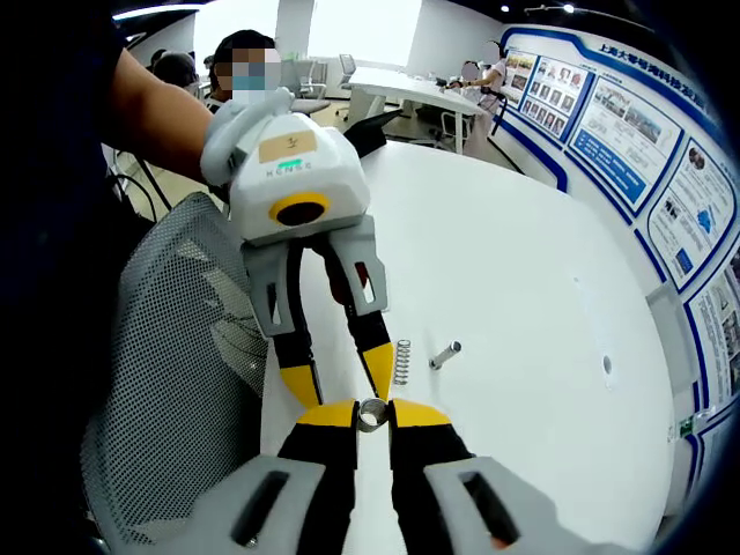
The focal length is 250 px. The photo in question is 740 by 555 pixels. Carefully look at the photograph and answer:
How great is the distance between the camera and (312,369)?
14.6 centimetres

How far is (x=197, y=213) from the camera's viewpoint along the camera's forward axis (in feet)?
0.61

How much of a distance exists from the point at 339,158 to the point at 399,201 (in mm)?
376

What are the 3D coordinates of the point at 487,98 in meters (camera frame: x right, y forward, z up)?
(1.078, 1.633, 1.778)

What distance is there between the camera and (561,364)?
0.953 feet

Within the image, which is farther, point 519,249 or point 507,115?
point 507,115

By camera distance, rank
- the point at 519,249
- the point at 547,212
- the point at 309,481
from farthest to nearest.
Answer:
the point at 547,212, the point at 519,249, the point at 309,481

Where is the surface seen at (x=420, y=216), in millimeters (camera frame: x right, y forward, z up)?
(84, 429, 125)

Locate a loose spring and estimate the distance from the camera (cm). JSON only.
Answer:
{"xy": [401, 361], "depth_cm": 26.7}

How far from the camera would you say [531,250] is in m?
0.44

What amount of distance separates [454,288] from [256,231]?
0.959 feet

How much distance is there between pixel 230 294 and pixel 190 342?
0.264 ft

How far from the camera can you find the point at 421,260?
364 mm

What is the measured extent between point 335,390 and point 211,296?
0.543ft

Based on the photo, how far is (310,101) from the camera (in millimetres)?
1872

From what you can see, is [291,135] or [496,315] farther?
[496,315]

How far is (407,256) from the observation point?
1.202ft

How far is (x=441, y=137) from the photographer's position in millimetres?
2115
